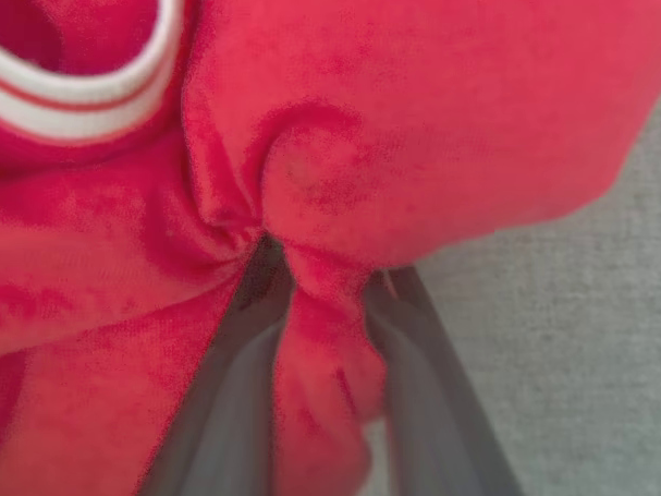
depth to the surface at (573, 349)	10.4 centimeters
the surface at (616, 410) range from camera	10.3 centimeters
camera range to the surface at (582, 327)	10.4 centimeters
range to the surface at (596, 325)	10.3 centimeters
